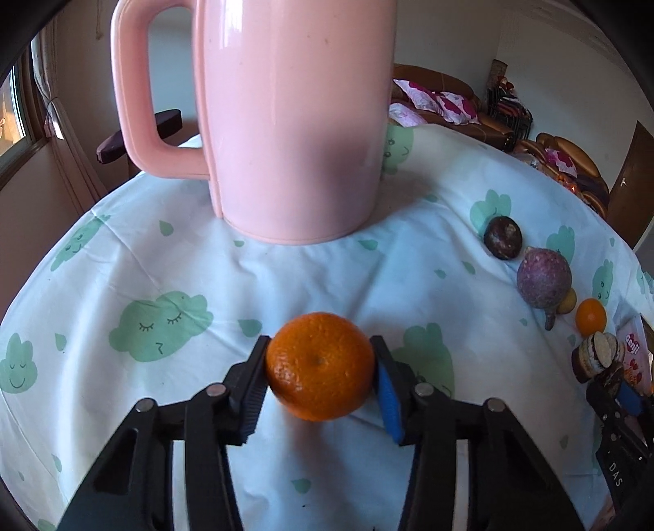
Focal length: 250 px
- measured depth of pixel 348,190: 6.2 in
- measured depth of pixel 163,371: 4.4 in
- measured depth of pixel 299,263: 6.4 in
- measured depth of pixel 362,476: 3.4 in
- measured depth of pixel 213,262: 6.3 in
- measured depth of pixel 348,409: 3.5 in
